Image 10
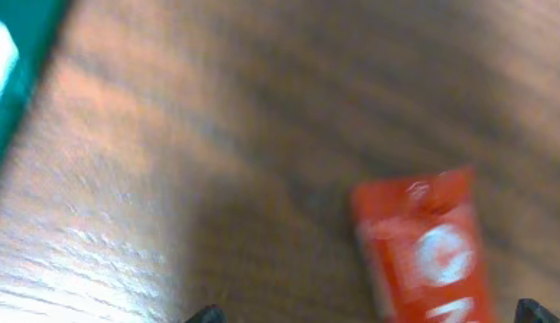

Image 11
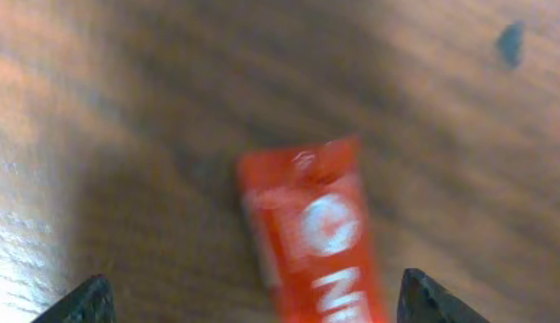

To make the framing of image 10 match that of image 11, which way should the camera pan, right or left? Right.
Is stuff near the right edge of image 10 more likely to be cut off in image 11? No.
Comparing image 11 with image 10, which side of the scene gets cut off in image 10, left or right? Right.
